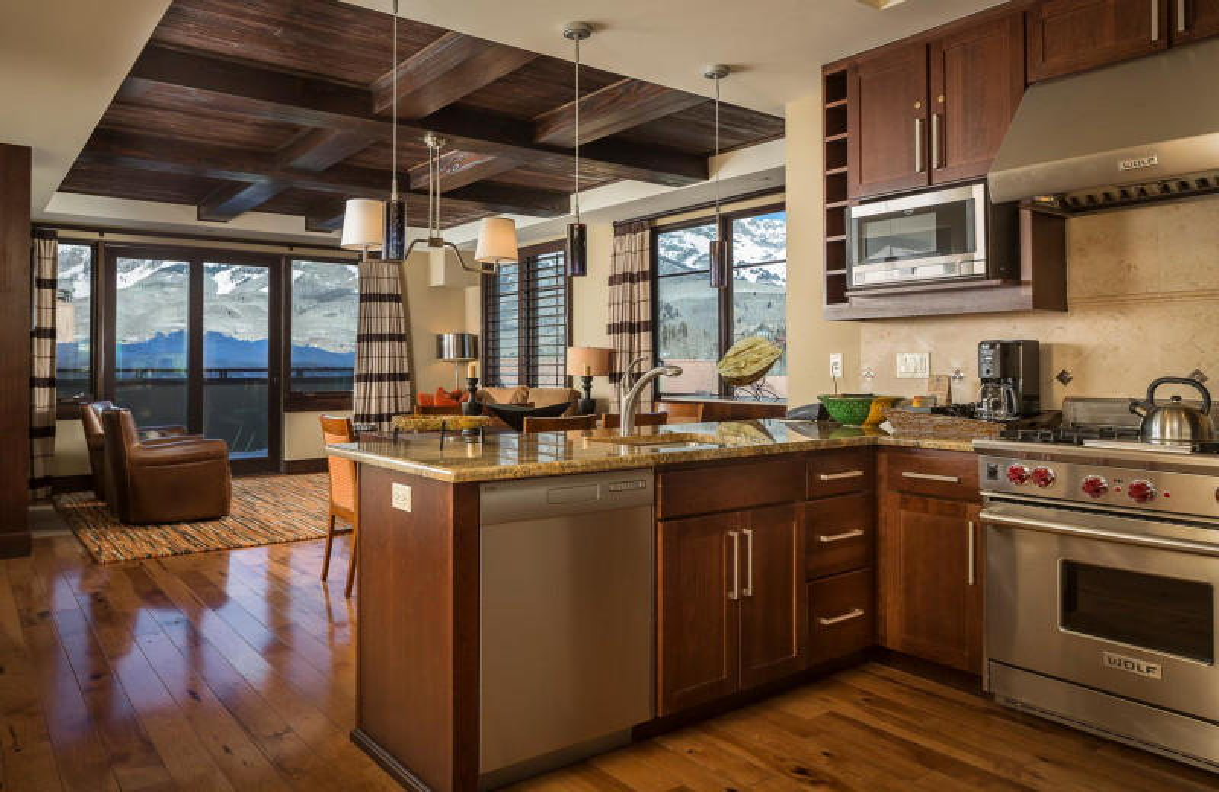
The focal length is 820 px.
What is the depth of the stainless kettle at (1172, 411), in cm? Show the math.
Endpoints: (1128, 406), (1212, 406)
True size ≈ 25.7 cm
Apparent size = 1212 - 1128 = 84 px
Depth = focal length × true size / apparent size = 820 × 25.7 / 84 = 250.9 cm
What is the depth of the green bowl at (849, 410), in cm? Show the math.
Endpoints: (818, 397), (874, 397)
True size ≈ 24.2 cm
Apparent size = 874 - 818 = 56 px
Depth = focal length × true size / apparent size = 820 × 24.2 / 56 = 354.4 cm
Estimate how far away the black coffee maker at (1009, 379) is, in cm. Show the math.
Endpoints: (1007, 339), (1007, 419)
True size ≈ 31.5 cm
Apparent size = 419 - 339 = 80 px
Depth = focal length × true size / apparent size = 820 × 31.5 / 80 = 322.9 cm
